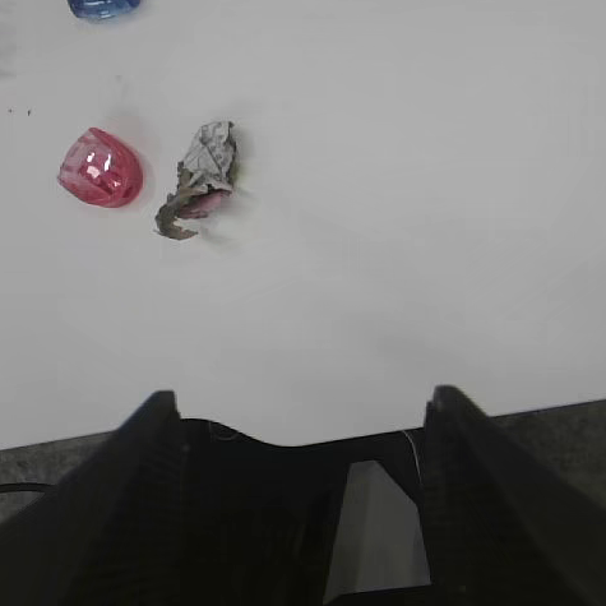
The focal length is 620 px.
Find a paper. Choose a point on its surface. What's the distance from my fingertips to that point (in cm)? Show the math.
Where the fingertips would meet: pixel (298, 406), depth ≈ 12.1 cm
Paper: pixel (204, 171), depth ≈ 33.1 cm
Ahead = object depth - fingertip depth = 33.1 - 12.1 = 21.0 cm
Right of the fingertips ≈ -5.2 cm
Down from the fingertips ≈ -8.0 cm
Straight-line distance = √(ahead² + right² + down²) = √(21.0² + (-5.2)² + (-8.0)²) = 23.1 cm
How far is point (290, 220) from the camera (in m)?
0.336
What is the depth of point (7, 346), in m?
0.364
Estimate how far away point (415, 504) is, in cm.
84.2
